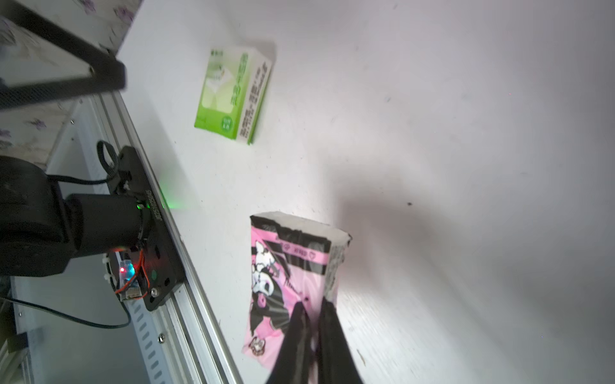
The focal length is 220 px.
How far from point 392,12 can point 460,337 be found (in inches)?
7.94

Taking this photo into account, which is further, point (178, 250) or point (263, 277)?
point (178, 250)

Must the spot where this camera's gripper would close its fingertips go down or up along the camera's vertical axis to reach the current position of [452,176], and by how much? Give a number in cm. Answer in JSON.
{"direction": "up", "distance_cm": 5.9}

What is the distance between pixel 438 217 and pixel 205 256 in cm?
21.4

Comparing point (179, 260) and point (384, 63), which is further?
point (179, 260)

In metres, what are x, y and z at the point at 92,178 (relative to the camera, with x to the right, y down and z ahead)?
(-0.337, -0.019, 0.337)

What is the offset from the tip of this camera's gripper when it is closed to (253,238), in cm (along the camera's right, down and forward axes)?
(-2.9, -2.7, 1.9)

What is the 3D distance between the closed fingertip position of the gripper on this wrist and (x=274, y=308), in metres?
0.021

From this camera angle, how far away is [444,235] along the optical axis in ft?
0.434

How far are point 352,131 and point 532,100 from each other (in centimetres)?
10.0

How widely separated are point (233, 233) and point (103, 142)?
233 mm

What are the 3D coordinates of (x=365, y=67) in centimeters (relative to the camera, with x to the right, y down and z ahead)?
(4.3, -8.5, 15.8)

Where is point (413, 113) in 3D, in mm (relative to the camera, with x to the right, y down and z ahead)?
(70, -48, 143)

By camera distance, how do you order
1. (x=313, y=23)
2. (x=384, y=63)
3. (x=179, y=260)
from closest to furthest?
(x=384, y=63) → (x=313, y=23) → (x=179, y=260)

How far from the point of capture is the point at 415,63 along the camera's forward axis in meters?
0.143

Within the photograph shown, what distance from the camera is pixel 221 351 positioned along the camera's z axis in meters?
0.207

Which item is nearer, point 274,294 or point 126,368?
point 274,294

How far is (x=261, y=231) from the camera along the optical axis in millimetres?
109

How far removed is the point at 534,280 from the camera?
0.373 ft

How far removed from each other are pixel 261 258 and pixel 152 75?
12.04 inches

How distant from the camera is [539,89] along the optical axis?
11.6 centimetres

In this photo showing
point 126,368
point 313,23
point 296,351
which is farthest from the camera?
point 126,368

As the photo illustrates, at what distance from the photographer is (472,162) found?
12.8cm

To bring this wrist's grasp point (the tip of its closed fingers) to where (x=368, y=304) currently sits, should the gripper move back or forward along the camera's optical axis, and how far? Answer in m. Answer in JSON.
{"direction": "forward", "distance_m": 0.055}

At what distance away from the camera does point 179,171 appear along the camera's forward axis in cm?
25.0

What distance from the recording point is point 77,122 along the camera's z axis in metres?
0.377

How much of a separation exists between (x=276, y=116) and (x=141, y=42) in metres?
0.270
